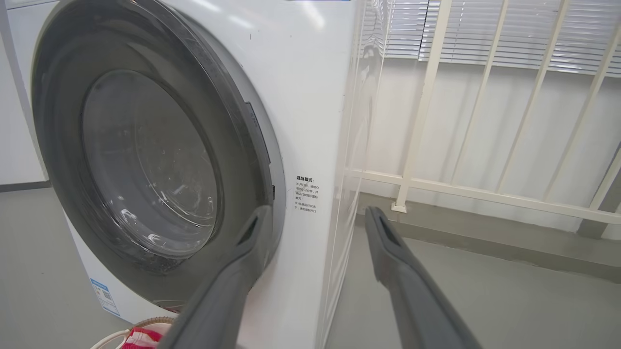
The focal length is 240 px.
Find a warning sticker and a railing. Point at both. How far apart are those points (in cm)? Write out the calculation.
Warning sticker: pixel (306, 194), depth ≈ 29.9 cm
Railing: pixel (420, 116), depth ≈ 95.0 cm
Difference across the image ≈ 52.0 cm
Depth difference = 95.0 - 29.9 = 65.1 cm
Distance = √(difference across the image² + depth difference²) = √(52.0² + 65.1²) = 83.3 cm
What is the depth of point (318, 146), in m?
0.275
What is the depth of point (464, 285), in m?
0.818
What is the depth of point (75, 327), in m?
0.575
